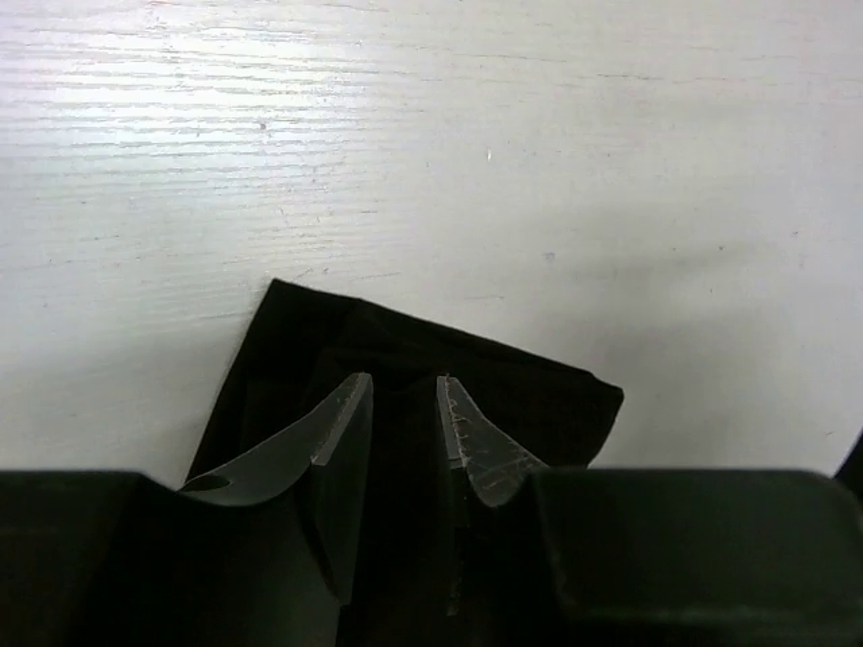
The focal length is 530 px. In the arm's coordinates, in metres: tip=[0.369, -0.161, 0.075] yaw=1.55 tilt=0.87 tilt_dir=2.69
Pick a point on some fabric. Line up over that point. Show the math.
Fabric: pixel (310, 337)
Where the gripper would land: (340, 355)
Error right in the image ~ -0.011 m
Error up in the image ~ 0.007 m
Image right, in the arm's axes = (cos(yaw), sin(yaw)) = (cos(1.55), sin(1.55)) = (0.021, 1.000)
Image up, in the arm's axes = (-sin(yaw), cos(yaw)) = (-1.000, 0.021)
Move = error right * image right + error up * image up = -0.011 * (0.021, 1.000) + 0.007 * (-1.000, 0.021) = (-0.007, -0.011) m
Target = tip + move = (0.369, -0.161) + (-0.007, -0.011) = (0.362, -0.172) m
Length of the move = sqrt((-0.007)**2 + (-0.011)**2) = 0.013 m
Lined up to begin with (within 0.02 m)? 0.013 < 0.02, so yes
